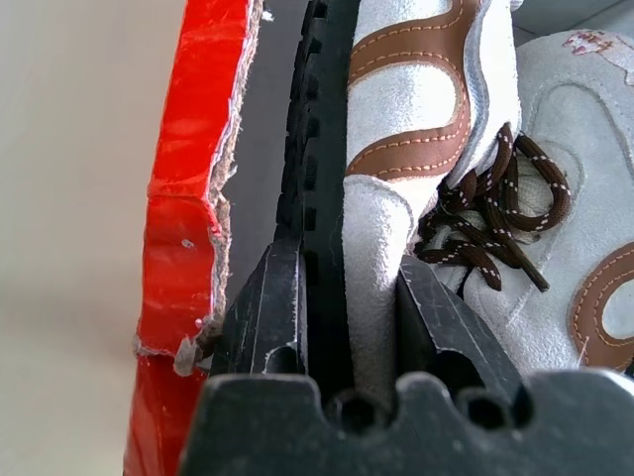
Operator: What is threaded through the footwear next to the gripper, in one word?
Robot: Laces
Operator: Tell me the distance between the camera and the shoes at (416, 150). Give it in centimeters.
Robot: Approx. 8.5cm.
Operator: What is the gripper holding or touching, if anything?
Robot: The gripper is holding a pale shoe with brown trim between its black fingers.
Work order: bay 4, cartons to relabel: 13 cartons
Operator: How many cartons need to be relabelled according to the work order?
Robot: 13 cartons
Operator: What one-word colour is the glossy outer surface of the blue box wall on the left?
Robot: Red
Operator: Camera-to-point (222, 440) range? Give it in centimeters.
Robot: Approx. 5.0cm.
